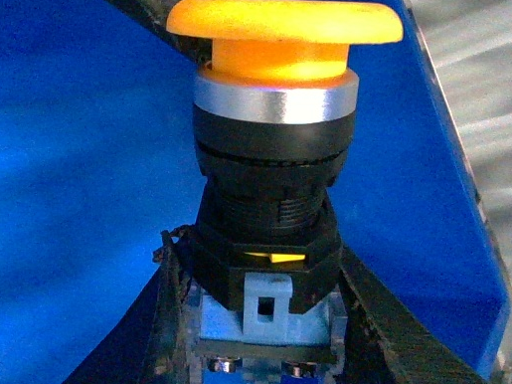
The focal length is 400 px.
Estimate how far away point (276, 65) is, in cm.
6.3
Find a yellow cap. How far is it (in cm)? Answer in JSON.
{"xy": [290, 43], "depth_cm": 6.1}
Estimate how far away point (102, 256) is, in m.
0.311
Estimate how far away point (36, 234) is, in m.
0.282
